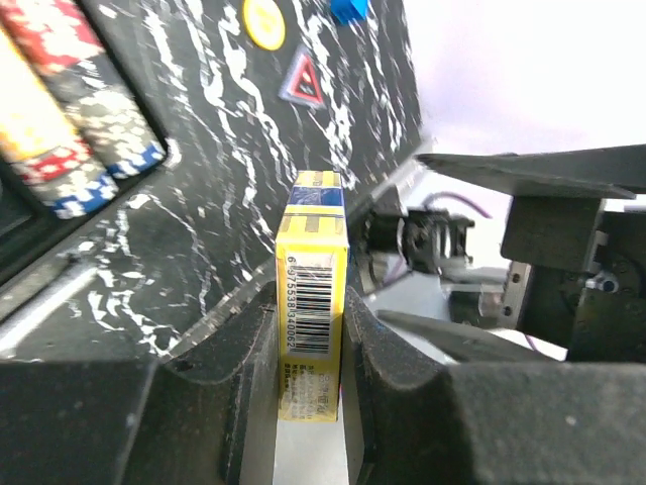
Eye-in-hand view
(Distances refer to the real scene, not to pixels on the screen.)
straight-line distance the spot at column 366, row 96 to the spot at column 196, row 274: 14.5 inches
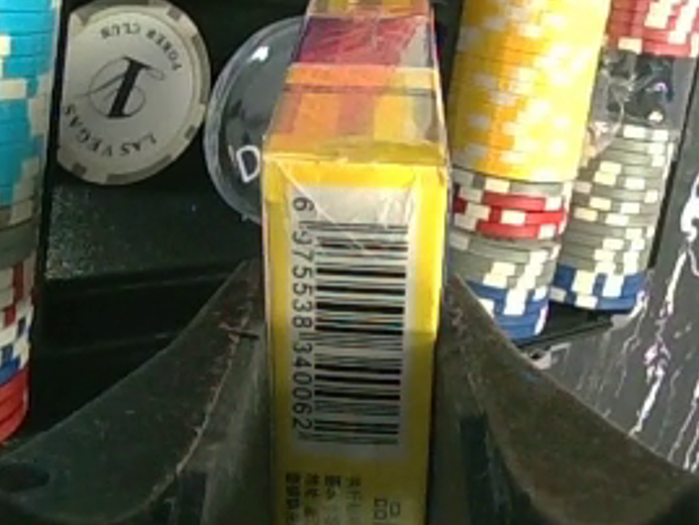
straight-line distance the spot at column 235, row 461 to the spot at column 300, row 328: 1.4 inches
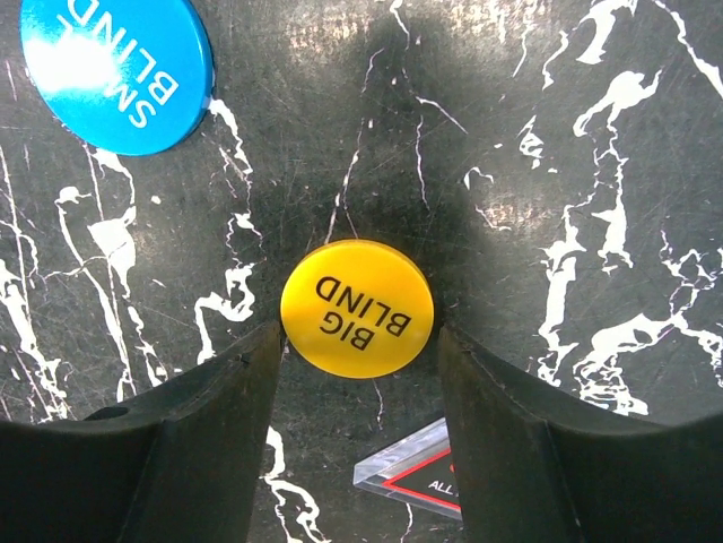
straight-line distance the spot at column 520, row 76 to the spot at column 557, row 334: 3.3 inches
